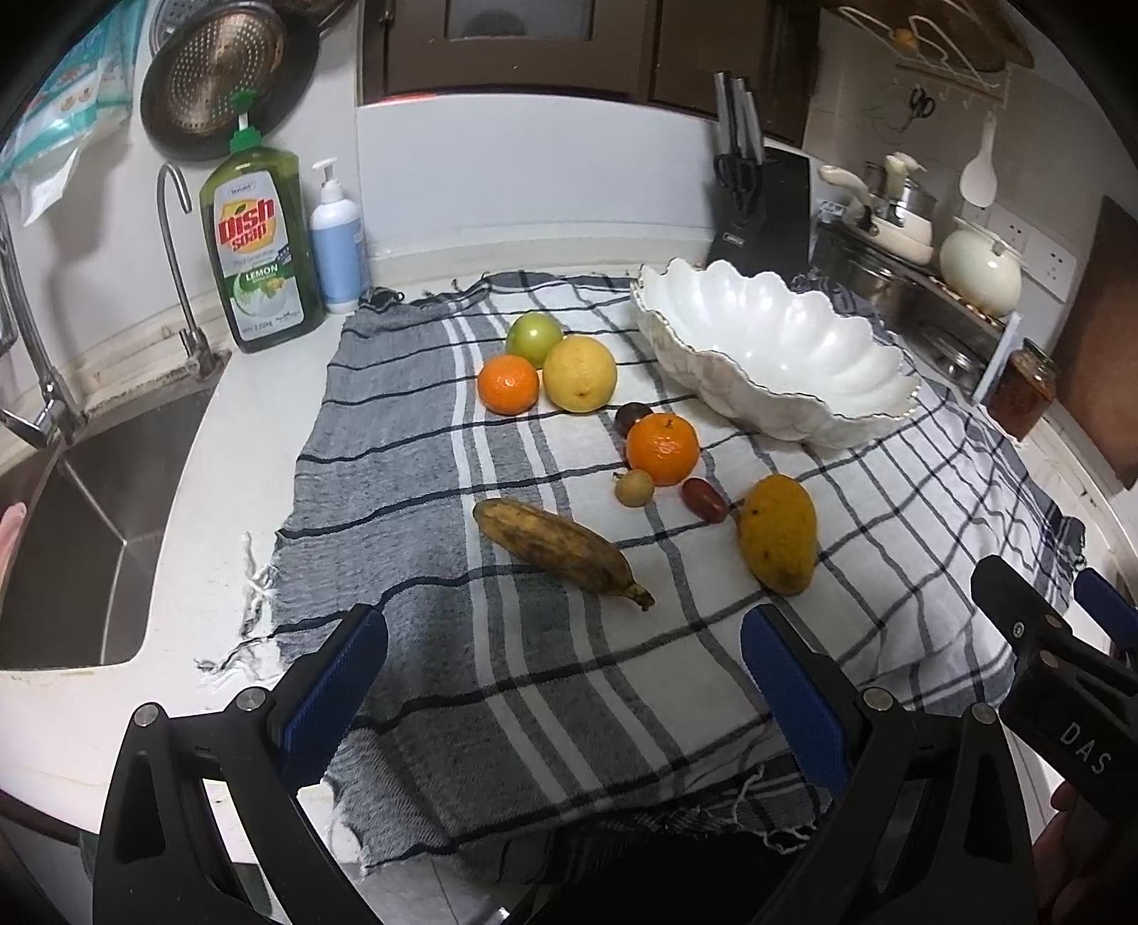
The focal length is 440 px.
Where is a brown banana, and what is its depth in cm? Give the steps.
Pixel: (547, 541)
Opposite edges: (476, 504), (645, 589)
Span in pixels = sqrt((645 - 476)^2 + (589 - 504)^2) = 189 px
Actual span: about 10.0 cm
Depth = focal length * actual span / span in pixels = 440 * 10.0 / 189 = 23.3 cm
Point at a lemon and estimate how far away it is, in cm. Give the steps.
Pixel: (578, 373)
Opposite edges: (580, 335), (580, 413)
Span in pixels = 413 - 335 = 78 px
Actual span: about 5.7 cm
Depth = focal length * actual span / span in pixels = 440 * 5.7 / 78 = 32.2 cm
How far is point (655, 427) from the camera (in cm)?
26.4
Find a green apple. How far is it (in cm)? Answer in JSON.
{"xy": [535, 332], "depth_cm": 33.5}
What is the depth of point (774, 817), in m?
0.212
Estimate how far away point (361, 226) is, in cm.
39.2
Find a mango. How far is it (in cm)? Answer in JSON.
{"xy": [776, 518], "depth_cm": 22.4}
